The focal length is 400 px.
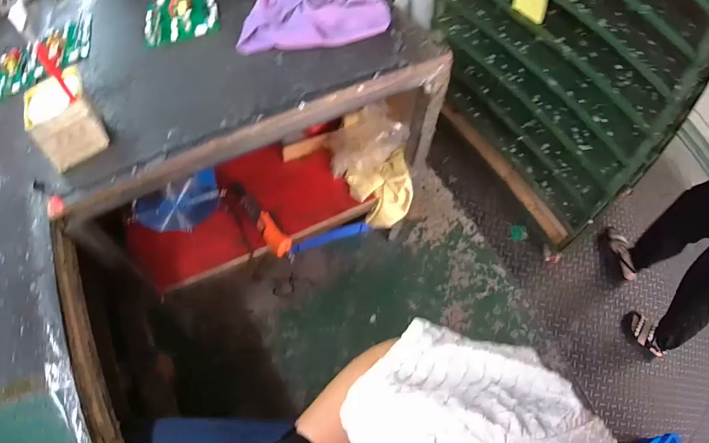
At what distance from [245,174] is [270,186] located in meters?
0.08

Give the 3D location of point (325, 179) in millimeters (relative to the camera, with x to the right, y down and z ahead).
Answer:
(-78, -111, 1047)

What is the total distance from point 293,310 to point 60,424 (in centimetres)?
87.3

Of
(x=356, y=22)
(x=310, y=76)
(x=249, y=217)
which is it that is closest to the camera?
(x=310, y=76)

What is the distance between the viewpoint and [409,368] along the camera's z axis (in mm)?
283

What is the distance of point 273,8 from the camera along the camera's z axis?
2.316ft

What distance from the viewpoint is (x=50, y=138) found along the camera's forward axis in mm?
466

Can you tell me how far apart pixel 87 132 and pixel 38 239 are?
0.20 meters

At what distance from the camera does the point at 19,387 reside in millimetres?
366

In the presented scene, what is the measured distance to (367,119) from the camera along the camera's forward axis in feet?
3.07

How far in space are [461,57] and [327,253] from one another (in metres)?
0.83

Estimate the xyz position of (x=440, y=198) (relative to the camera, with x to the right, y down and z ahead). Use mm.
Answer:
(319, -78, 1457)

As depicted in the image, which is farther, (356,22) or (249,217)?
(249,217)

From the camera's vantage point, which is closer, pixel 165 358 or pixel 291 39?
pixel 291 39

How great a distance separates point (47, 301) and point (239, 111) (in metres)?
0.42

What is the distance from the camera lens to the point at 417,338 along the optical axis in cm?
32.7

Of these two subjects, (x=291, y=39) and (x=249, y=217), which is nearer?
(x=291, y=39)

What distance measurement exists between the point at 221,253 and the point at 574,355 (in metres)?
1.18

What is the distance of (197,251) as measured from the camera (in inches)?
35.81

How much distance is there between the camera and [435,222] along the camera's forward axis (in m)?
1.41

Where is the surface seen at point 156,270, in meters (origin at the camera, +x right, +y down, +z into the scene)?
(-0.483, 0.133, 0.900)

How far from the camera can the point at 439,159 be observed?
1.57 m

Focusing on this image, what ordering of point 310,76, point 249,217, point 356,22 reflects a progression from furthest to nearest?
point 249,217 > point 356,22 > point 310,76
